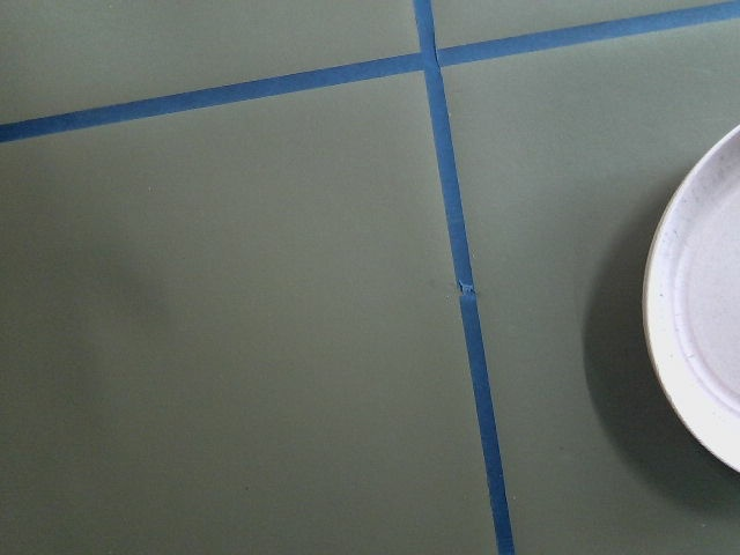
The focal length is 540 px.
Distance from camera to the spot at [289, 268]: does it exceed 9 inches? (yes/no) Yes.
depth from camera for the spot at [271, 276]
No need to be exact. 13 inches.
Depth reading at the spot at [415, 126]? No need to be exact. 12 inches.
